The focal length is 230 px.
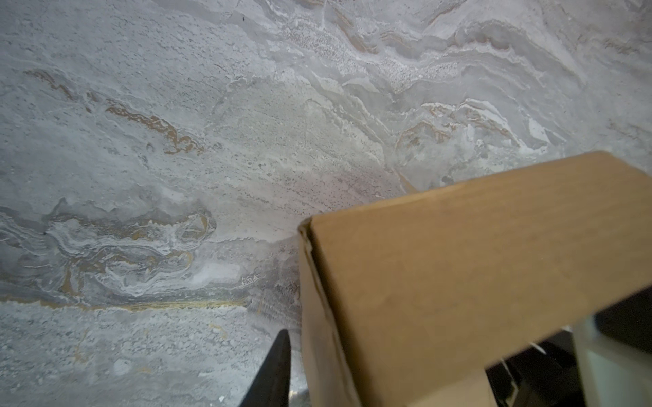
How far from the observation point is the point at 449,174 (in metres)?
0.234

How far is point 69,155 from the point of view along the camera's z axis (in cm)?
16.2

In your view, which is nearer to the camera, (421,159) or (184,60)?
(184,60)

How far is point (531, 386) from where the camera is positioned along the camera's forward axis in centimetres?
12.6

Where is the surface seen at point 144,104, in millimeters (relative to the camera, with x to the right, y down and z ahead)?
(-134, -76, 176)

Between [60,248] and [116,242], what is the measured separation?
33 millimetres

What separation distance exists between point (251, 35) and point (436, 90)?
189 mm

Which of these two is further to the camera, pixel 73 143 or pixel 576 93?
pixel 576 93

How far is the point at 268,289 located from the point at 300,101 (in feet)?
0.505

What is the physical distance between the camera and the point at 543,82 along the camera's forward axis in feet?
0.915

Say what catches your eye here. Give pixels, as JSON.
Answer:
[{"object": "upright cardboard wall", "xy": [458, 264]}]

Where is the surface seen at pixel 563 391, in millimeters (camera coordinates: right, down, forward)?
(128, 89, 120)

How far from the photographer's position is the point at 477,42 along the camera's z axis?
0.260 meters

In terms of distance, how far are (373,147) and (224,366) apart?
21.0cm

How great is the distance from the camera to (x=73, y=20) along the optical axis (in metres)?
0.171

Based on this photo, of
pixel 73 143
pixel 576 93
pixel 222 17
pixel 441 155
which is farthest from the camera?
pixel 576 93

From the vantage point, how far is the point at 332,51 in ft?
0.713

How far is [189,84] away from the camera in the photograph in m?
0.185
